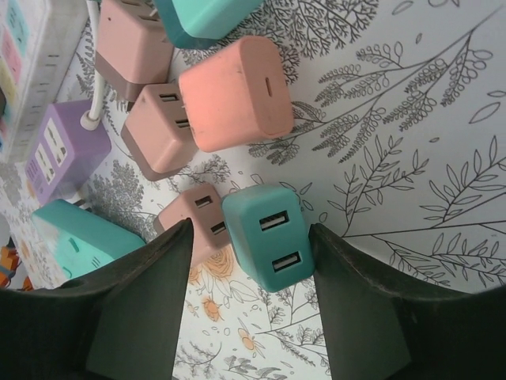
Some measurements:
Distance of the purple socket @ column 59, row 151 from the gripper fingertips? 0.207 metres
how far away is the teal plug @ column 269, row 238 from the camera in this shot 0.132 metres
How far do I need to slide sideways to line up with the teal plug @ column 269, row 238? 0.008 metres right
